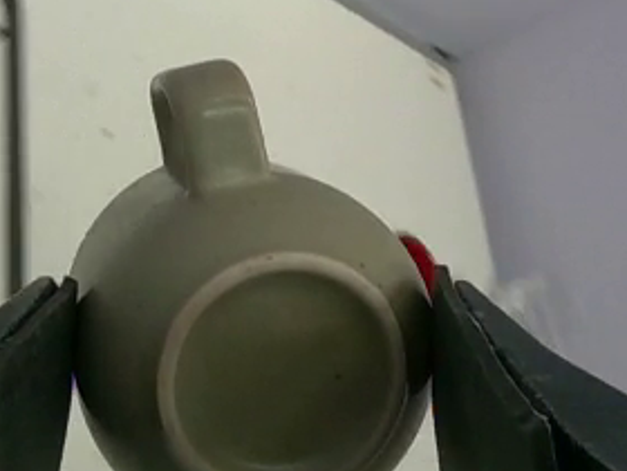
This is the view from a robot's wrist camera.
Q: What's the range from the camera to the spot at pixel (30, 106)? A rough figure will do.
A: 467mm.
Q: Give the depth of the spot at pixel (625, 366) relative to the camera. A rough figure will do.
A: 883mm.
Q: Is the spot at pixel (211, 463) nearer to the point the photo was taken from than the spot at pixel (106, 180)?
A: Yes.
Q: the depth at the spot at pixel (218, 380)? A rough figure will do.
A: 126mm.
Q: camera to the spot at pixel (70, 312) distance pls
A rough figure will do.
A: 124mm.
